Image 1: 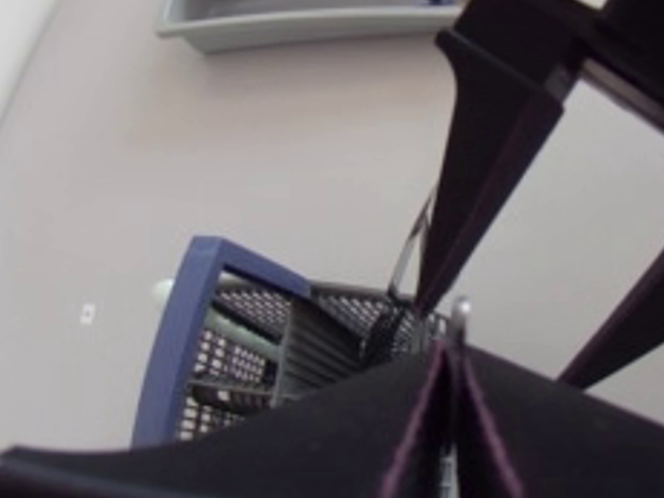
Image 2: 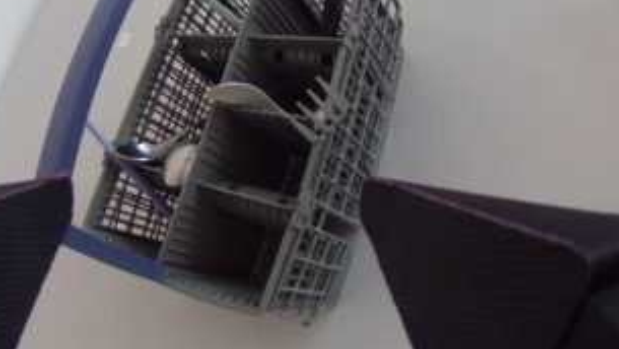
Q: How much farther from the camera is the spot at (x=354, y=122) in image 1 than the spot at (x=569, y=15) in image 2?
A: 22.4 centimetres.
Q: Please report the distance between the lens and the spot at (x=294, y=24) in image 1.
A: Approx. 54.0 centimetres.
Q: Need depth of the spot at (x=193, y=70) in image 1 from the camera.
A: Approx. 63.6 centimetres.
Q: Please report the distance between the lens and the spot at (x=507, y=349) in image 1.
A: Approx. 42.1 centimetres.
